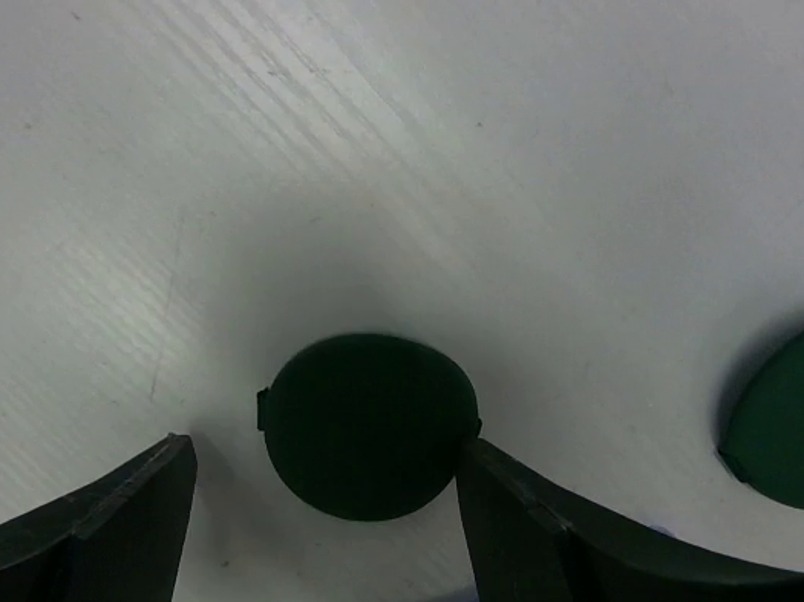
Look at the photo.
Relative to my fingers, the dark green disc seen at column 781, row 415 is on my right.
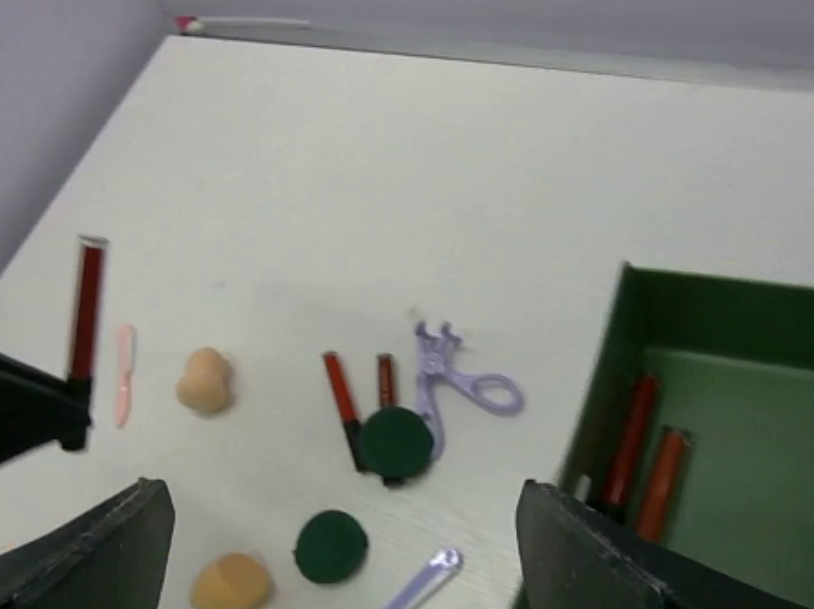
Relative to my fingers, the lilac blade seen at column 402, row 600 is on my right.
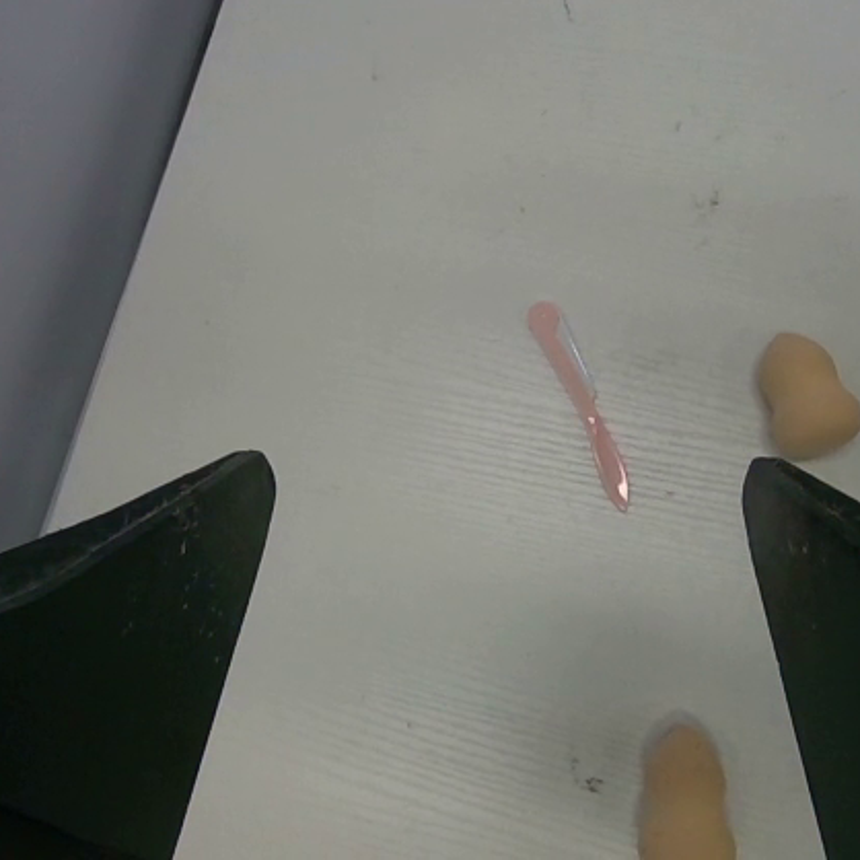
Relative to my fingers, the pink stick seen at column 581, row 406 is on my right.
